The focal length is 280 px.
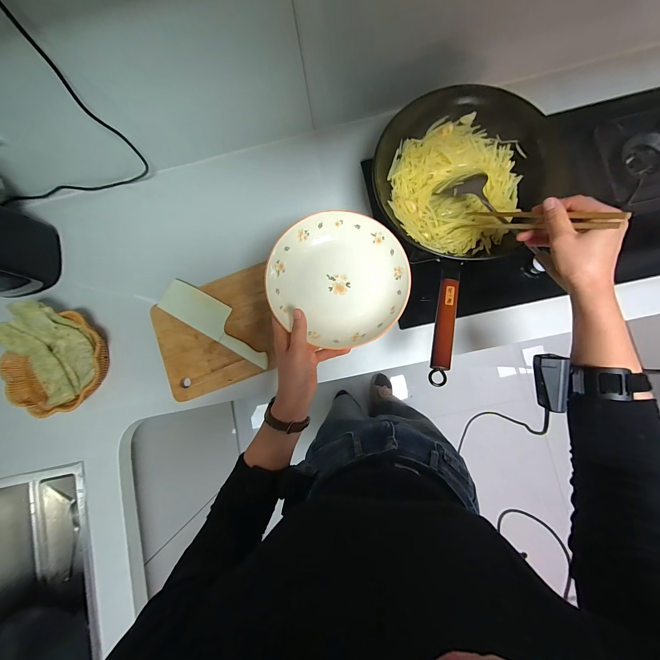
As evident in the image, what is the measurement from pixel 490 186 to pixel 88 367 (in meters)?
0.973

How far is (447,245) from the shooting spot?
561 millimetres

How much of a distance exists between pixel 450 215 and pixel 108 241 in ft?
3.361

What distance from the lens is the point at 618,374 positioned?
323 mm

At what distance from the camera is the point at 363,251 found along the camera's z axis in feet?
1.451

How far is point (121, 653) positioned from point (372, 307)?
0.428m

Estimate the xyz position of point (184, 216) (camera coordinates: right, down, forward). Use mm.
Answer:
(-580, -451, 1136)

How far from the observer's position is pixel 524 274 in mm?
643

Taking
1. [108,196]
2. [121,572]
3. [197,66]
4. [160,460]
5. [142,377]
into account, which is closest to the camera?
[121,572]

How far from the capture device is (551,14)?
2.689ft

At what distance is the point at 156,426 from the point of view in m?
0.978

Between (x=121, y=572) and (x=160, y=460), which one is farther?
(x=160, y=460)

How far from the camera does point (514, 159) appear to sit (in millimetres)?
571

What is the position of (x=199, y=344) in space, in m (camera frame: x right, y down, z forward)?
(-0.309, 0.034, 0.672)

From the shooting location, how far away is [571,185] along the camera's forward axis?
2.239 feet

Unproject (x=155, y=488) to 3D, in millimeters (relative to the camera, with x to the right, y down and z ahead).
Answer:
(-620, 565, 1014)

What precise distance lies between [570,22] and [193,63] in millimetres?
1060

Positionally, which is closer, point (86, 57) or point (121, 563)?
point (86, 57)

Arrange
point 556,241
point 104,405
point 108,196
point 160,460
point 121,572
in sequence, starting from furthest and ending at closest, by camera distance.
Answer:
point 104,405 → point 160,460 → point 108,196 → point 121,572 → point 556,241

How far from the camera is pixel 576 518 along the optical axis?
0.307 m

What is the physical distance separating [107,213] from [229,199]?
0.467 metres

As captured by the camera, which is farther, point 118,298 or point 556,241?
point 118,298

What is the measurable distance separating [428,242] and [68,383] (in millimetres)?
879
